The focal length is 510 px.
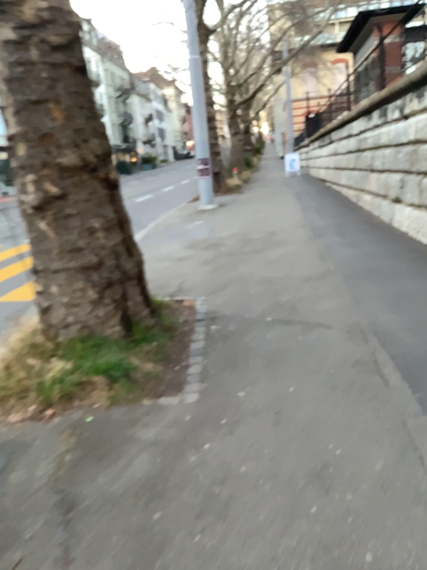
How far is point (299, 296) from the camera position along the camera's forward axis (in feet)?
16.2

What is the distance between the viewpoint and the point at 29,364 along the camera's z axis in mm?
3684

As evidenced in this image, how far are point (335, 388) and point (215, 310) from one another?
1894 mm

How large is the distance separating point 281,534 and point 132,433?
3.82ft

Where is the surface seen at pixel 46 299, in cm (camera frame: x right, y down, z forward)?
(-128, 11, 386)

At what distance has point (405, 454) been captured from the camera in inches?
95.3

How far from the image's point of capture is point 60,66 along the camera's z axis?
3611 millimetres

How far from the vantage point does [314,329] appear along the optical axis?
413 cm

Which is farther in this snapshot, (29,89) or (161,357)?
(161,357)

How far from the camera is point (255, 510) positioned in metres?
2.18

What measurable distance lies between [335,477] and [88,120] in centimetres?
300

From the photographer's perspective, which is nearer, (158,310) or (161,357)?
(161,357)

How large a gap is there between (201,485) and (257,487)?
0.27 metres

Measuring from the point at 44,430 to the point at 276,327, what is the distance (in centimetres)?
205

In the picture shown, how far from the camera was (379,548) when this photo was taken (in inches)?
74.8

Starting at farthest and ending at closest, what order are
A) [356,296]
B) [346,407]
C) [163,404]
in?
[356,296]
[163,404]
[346,407]

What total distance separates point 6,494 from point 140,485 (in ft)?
2.20

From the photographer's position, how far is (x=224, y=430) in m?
2.85

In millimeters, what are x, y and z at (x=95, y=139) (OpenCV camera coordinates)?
(-906, -1118, 3866)

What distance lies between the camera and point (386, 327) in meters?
4.01

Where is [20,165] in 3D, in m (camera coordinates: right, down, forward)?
(-1.39, -0.86, 3.63)

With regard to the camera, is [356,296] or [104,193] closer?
[104,193]

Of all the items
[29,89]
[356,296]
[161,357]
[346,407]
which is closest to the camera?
[346,407]
